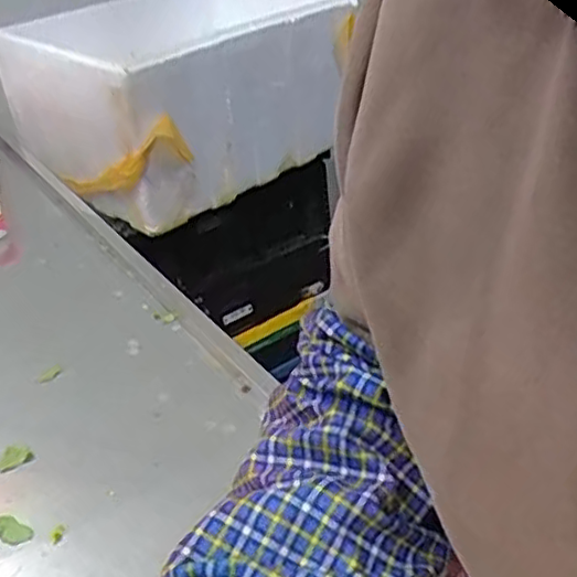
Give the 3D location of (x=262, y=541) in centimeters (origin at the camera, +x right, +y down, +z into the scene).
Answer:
(-1.1, 10.9, 29.9)

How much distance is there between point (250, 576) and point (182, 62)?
1049 millimetres

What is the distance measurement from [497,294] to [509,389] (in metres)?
0.029

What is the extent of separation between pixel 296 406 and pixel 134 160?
35.34 inches

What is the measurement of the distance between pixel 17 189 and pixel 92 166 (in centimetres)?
17.9

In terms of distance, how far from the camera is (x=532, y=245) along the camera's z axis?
0.199m

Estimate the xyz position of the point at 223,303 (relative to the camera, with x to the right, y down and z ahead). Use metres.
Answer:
(-0.150, 0.036, 1.615)

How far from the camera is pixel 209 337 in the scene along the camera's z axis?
28.13 inches

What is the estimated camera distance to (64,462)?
585 millimetres

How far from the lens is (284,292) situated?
1.728 metres

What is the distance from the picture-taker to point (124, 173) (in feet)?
3.866

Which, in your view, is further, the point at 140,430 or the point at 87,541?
the point at 140,430

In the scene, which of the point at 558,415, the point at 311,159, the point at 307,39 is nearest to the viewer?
the point at 558,415

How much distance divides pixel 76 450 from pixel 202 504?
0.417 ft

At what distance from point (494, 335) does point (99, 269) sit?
72.2 cm

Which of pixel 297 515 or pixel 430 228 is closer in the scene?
pixel 430 228

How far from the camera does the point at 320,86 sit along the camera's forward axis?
147.9 cm

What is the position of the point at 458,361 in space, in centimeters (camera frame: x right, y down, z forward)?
(5.6, 2.4, 23.1)

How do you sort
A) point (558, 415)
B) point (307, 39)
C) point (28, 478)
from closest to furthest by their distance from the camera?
1. point (558, 415)
2. point (28, 478)
3. point (307, 39)

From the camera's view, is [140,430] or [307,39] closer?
[140,430]

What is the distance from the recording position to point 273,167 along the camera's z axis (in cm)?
144.7

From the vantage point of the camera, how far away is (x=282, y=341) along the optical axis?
1.716m

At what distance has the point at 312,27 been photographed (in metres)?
1.398
